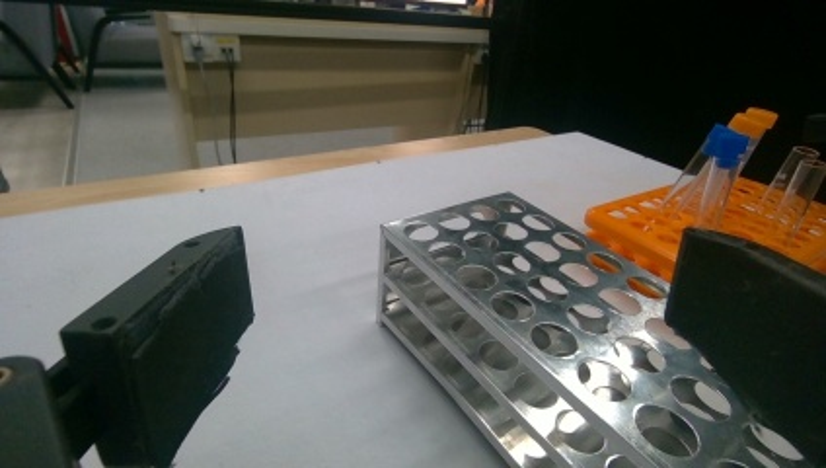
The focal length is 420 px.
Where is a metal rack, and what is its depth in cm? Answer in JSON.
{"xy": [521, 309], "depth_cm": 18.0}
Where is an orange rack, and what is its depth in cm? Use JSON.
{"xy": [632, 229], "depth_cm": 31.4}
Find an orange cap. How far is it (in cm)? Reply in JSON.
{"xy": [764, 116], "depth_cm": 32.5}
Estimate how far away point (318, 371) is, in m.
0.23
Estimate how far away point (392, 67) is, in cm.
174.3
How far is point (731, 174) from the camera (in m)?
0.26
